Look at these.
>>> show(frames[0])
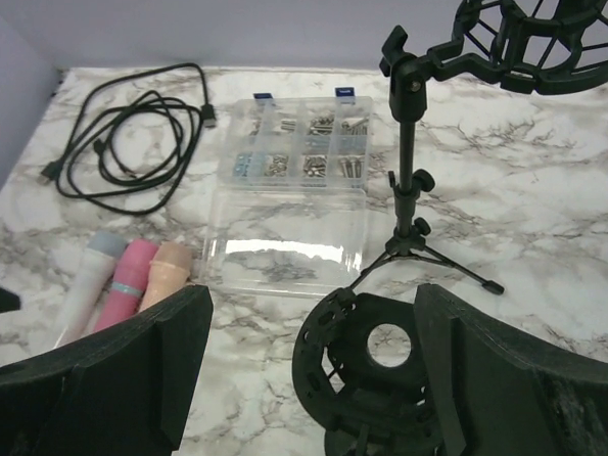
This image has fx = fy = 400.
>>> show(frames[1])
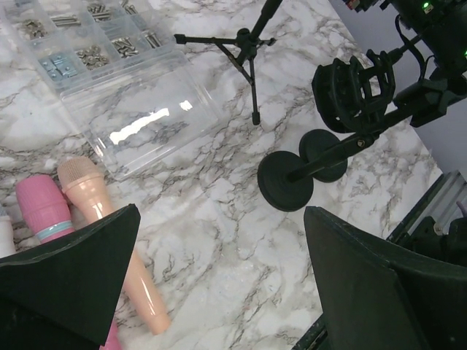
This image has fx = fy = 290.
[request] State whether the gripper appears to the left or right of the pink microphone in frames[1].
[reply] right
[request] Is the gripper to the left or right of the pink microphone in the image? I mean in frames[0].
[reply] right
